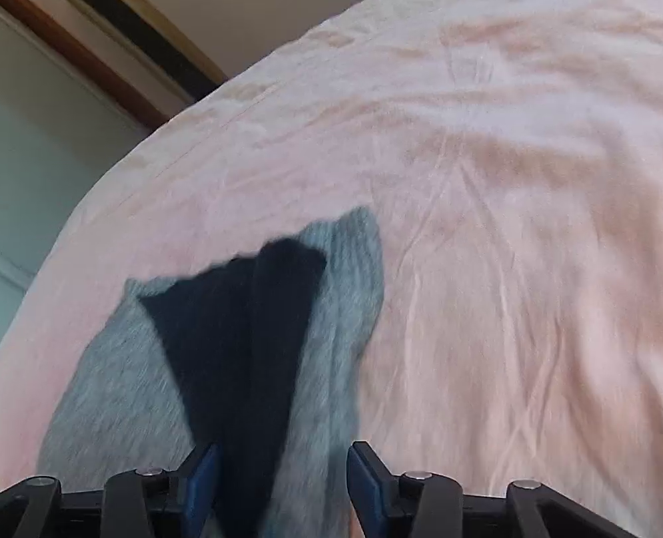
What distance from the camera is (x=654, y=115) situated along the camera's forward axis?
6.83 inches

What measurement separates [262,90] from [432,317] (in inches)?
15.08

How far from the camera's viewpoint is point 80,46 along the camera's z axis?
50.68 inches

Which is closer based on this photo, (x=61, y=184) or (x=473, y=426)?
(x=473, y=426)

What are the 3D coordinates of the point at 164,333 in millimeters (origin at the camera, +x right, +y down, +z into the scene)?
(-84, 31, 238)

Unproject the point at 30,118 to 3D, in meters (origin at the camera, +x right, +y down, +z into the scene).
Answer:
(-0.792, -0.437, 1.123)

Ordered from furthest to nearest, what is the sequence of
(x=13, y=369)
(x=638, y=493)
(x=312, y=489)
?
(x=13, y=369), (x=312, y=489), (x=638, y=493)

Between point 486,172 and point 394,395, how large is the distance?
11.4cm

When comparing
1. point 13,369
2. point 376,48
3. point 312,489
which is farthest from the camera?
point 13,369

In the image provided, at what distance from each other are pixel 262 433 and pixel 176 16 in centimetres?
138.1

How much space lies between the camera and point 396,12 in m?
0.425

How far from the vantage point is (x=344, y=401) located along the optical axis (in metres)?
0.171

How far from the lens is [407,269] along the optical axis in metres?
0.216

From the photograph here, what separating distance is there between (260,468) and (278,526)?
21 millimetres

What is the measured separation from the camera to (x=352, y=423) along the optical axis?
169mm

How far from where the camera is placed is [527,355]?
0.518 feet

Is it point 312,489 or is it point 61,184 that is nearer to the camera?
point 312,489

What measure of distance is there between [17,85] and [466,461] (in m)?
1.452

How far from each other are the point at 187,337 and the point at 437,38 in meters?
0.274

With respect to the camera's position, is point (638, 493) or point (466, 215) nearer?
point (638, 493)

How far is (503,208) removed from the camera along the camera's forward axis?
0.204m

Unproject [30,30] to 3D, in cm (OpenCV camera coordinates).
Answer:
(-88.7, -77.6, 119.7)

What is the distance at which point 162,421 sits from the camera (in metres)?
0.191
